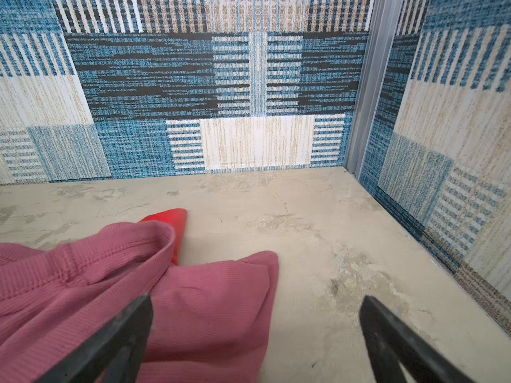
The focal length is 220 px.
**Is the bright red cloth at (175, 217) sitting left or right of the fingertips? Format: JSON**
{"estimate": "left"}

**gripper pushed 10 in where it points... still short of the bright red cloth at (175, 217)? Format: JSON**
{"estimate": false}

